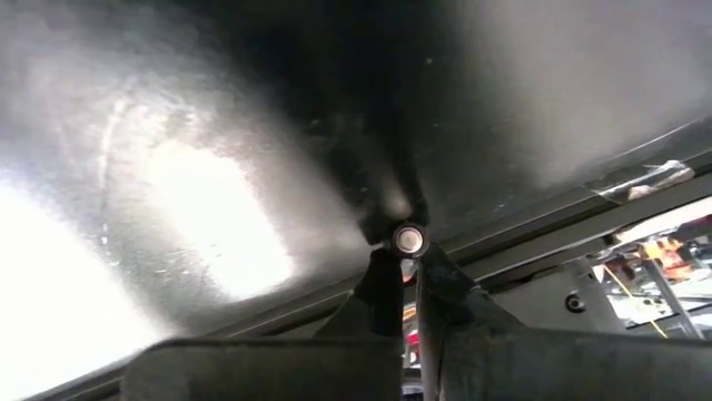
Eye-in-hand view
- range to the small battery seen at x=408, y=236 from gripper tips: 1.0 centimeters
